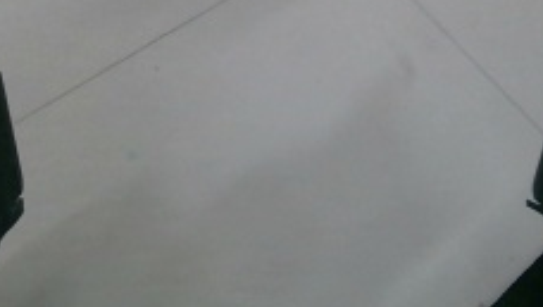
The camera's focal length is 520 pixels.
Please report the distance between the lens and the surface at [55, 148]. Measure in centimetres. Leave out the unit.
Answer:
12.5
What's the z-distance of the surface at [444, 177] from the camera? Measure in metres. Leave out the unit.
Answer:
0.140
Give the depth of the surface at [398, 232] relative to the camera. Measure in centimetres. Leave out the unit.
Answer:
13.2
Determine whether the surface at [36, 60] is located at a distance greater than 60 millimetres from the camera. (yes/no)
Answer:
yes
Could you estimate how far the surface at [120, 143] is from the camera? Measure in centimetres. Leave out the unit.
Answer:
12.8
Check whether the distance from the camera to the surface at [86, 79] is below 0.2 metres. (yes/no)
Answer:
yes
